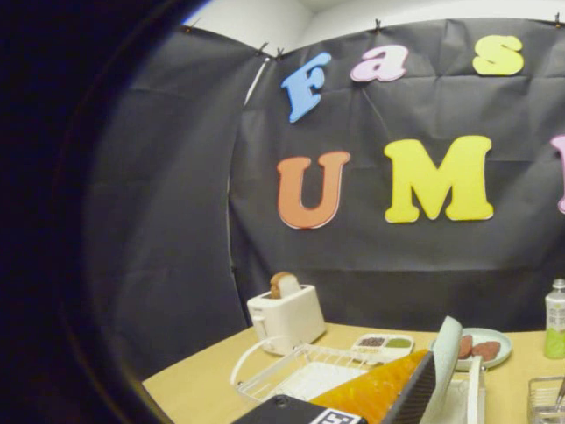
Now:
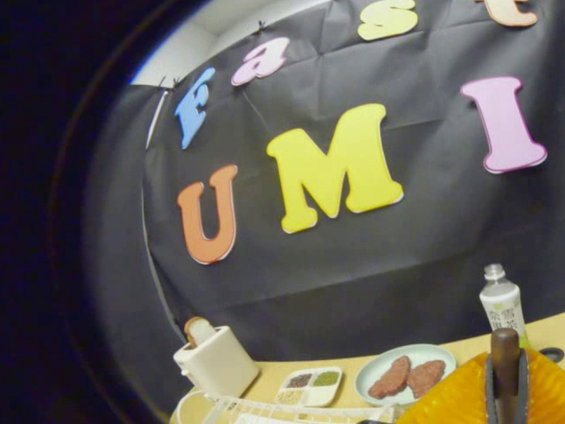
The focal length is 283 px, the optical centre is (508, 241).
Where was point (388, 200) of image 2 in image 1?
[480, 216]
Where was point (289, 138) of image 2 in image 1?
[406, 146]
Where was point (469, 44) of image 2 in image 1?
[562, 98]
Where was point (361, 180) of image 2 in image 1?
[462, 195]
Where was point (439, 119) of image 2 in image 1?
[530, 161]
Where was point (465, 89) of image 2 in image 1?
[554, 141]
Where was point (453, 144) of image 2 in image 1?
[537, 184]
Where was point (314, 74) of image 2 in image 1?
[433, 94]
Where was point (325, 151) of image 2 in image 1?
[437, 165]
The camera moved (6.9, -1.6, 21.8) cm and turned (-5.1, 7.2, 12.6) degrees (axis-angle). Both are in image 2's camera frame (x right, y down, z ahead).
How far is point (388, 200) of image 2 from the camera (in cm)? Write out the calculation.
Same point in image 1: (480, 216)
Lens distortion: too large to triangulate
Estimated depth ≈ 64.1 cm
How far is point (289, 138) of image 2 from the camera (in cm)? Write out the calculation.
Same point in image 1: (406, 146)
Lens distortion: too large to triangulate
Estimated depth ≈ 53.2 cm
